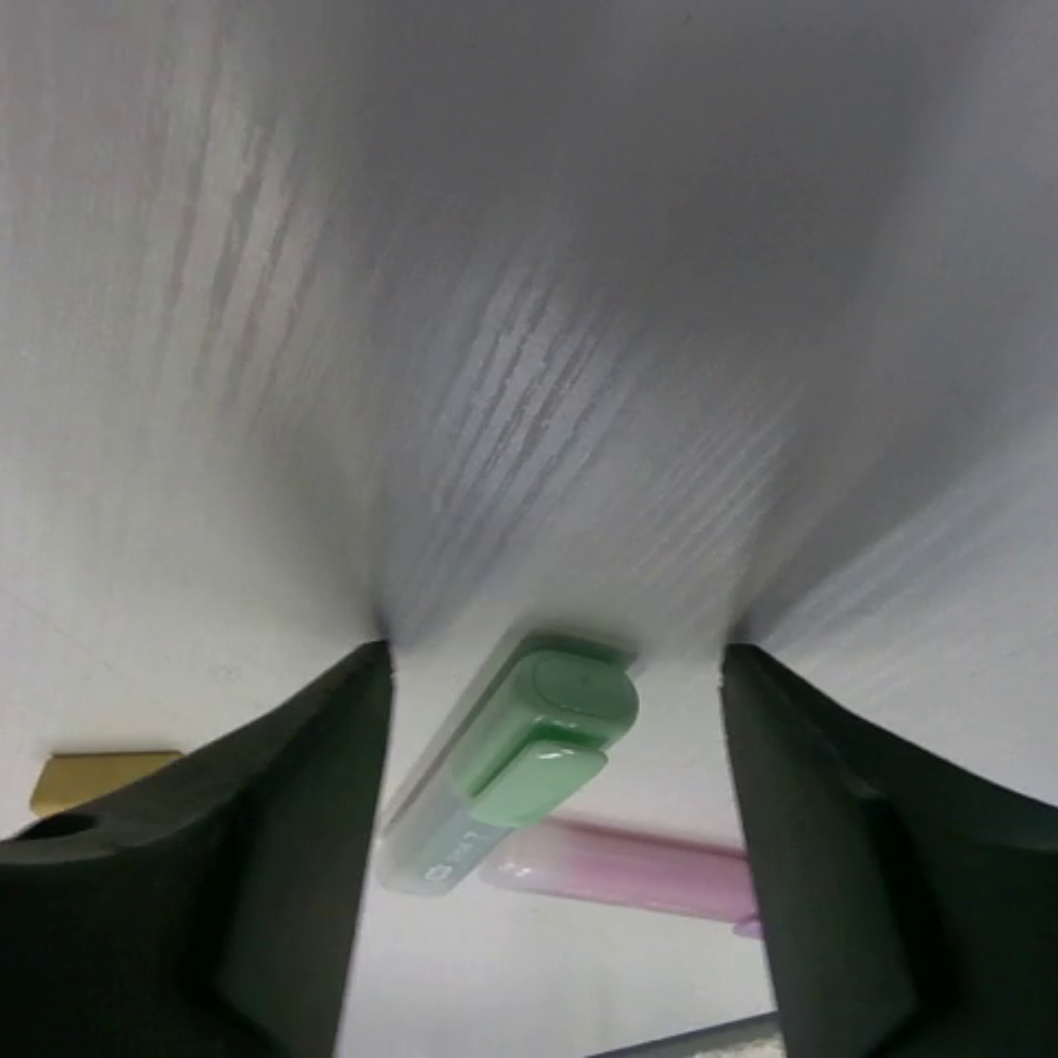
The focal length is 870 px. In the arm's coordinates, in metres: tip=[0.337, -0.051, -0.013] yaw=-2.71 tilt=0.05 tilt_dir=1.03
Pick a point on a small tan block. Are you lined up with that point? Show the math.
Small tan block: at (76, 776)
Spot straight below the gripper: (556, 670)
Gap right in the picture ≈ -0.105 m
Gap up in the picture ≈ -0.048 m
Picture right, in the arm's axes = (cos(yaw), sin(yaw)) = (cos(-2.71), sin(-2.71)) = (-0.908, -0.418)
Picture up, in the arm's axes = (-sin(yaw), cos(yaw)) = (0.418, -0.908)
Move = gap right * picture right + gap up * picture up = -0.105 * (-0.908, -0.418) + (-0.048) * (0.418, -0.908) = (0.075, 0.087) m
Goal = tip + move = (0.337, -0.051) + (0.075, 0.087) = (0.412, 0.036) m
Distance to move = sqrt(0.075^2 + 0.087^2) = 0.115 m
Lined up (within 0.02 m)? 0.115 >= 0.02, so no
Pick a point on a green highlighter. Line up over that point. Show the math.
Green highlighter: at (554, 706)
Spot straight below the gripper: (556, 670)
Gap right in the picture ≈ 0.001 m
Gap up in the picture ≈ 0.011 m, after correcting for the viewing angle (in raw pixels, the point is below the landing spot)
Picture right, in the arm's axes = (cos(yaw), sin(yaw)) = (cos(-2.71), sin(-2.71)) = (-0.908, -0.418)
Picture up, in the arm's axes = (-sin(yaw), cos(yaw)) = (0.418, -0.908)
Move = gap right * picture right + gap up * picture up = 0.001 * (-0.908, -0.418) + 0.011 * (0.418, -0.908) = (0.004, -0.010) m
Goal = tip + move = (0.337, -0.051) + (0.004, -0.010) = (0.341, -0.061) m
Distance to move = sqrt(0.004^2 + (-0.010)^2) = 0.011 m
Lined up to begin with (within 0.02 m)? 0.011 < 0.02, so yes
